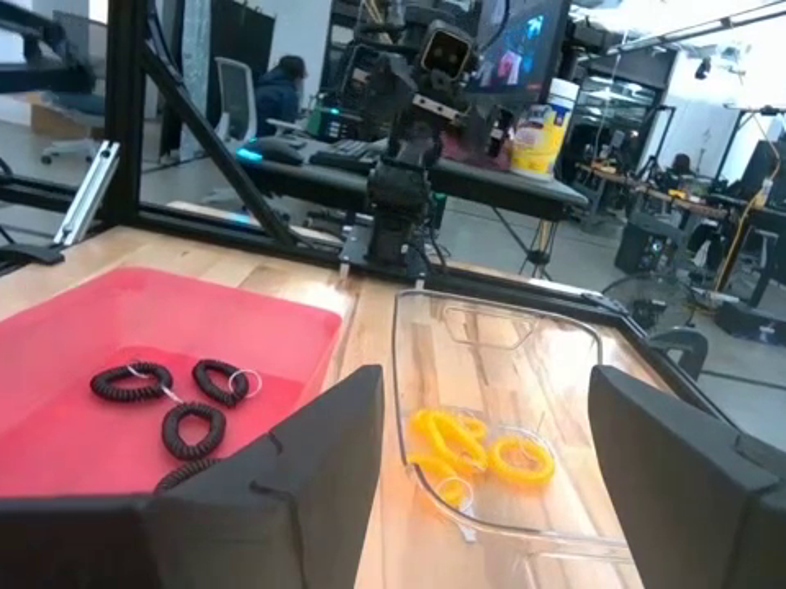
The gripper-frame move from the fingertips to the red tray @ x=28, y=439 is 0.26 meters left, 0.14 meters down and 0.17 meters forward.
